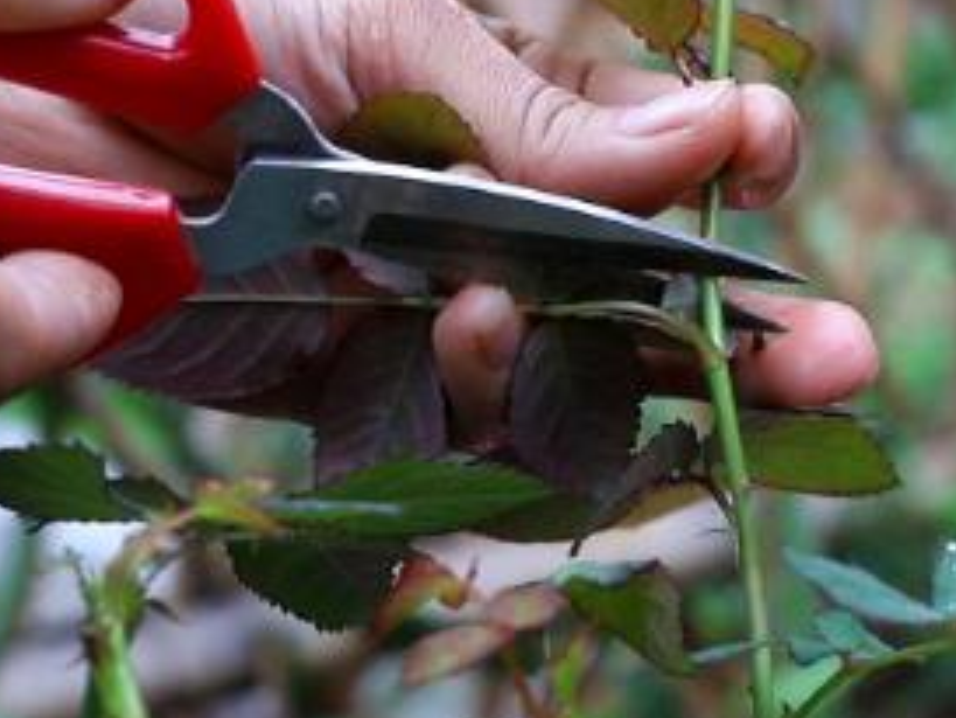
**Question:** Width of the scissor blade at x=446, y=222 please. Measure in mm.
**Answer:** Best guess: 13 millimeters.

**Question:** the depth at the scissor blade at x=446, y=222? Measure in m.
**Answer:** I'd estimate 0.596 meters.

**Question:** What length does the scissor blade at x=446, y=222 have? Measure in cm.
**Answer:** Somewhere around 8.9 centimeters.

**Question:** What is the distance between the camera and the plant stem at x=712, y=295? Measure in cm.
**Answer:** It's 55.4 centimeters away.

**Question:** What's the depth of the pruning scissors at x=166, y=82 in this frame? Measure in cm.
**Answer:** 58.6 centimeters.

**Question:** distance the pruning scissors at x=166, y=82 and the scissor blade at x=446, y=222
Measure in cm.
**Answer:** Around 4.7 centimeters, point to point.

